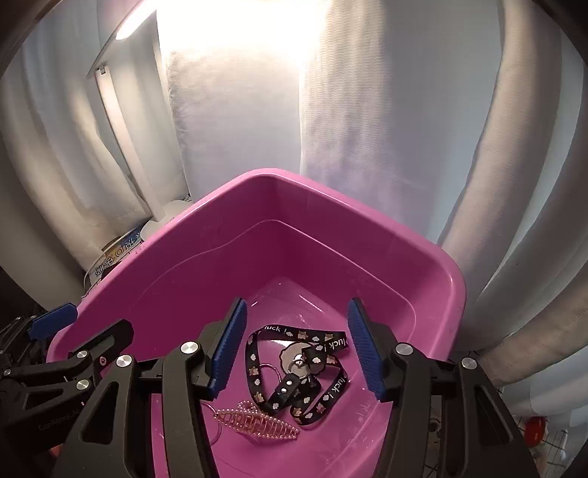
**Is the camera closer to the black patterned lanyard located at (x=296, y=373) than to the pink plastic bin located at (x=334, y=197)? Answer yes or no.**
no

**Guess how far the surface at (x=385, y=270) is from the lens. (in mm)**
209 mm

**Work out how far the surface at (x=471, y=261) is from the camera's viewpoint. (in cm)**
14.8 cm

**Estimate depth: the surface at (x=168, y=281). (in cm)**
22.2 cm

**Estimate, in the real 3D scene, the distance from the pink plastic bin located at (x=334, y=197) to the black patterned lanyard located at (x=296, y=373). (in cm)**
22.2 cm

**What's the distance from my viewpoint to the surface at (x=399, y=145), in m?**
0.147 m

